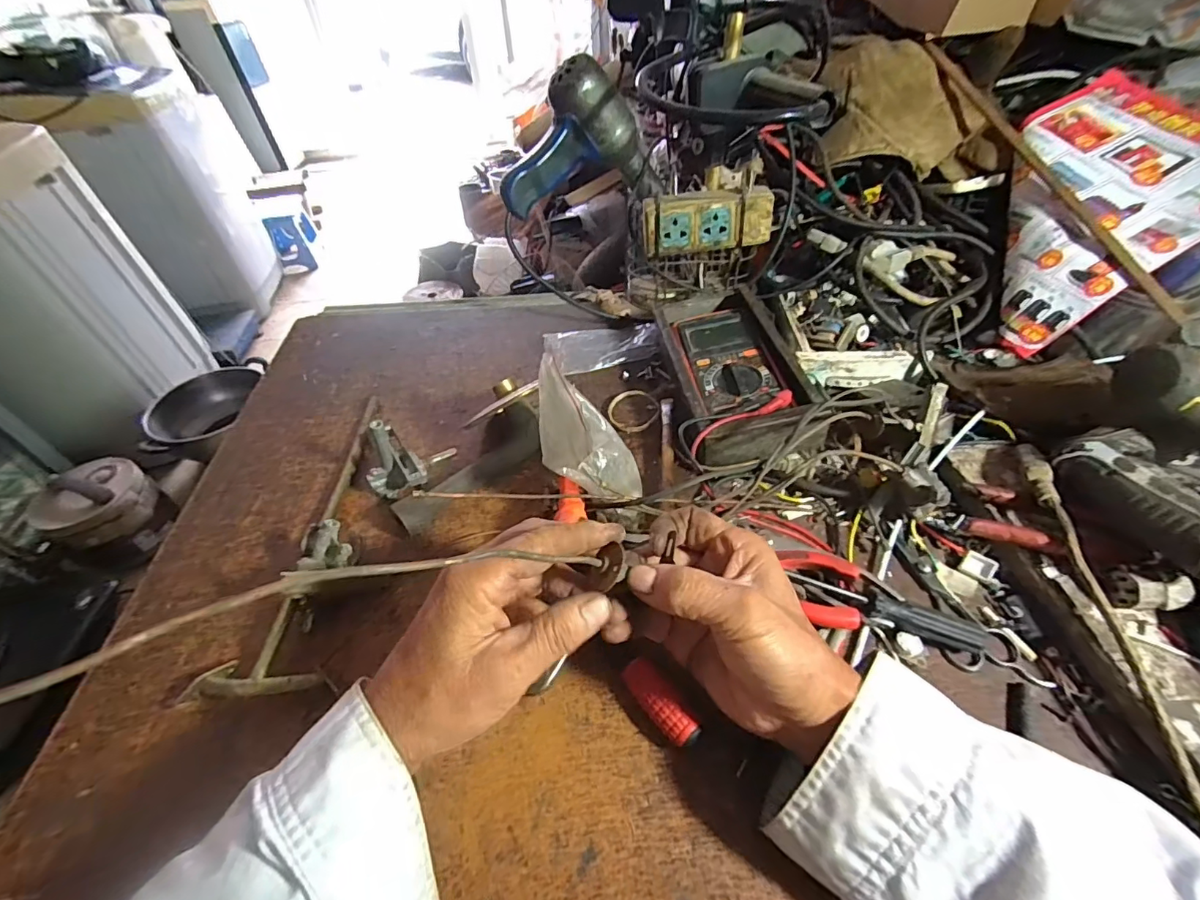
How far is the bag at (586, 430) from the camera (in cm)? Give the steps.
Edges: (538, 371), (642, 495)
Real size: about 12.2 cm
Size in pixels = sqrt((642 - 538)^2 + (495 - 371)^2) = 162 px
Focal length: about 510 px
Distance from the camera = focal length * real size / size in pixels = 510 * 12.2 / 162 = 38.4 cm
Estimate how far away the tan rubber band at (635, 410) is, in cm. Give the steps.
Edges: (605, 412), (659, 412)
Real size: about 5.4 cm
Size in pixels = 659 - 605 = 54 px
Distance from the camera = focal length * real size / size in pixels = 510 * 5.4 / 54 = 51.0 cm
